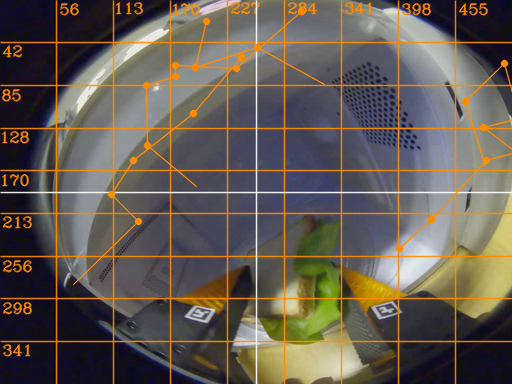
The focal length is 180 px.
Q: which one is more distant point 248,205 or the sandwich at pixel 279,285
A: point 248,205
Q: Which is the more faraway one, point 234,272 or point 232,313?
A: point 234,272
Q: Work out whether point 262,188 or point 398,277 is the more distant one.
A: point 262,188
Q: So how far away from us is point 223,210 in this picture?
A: approximately 0.317 meters
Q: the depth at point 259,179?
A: approximately 0.297 meters
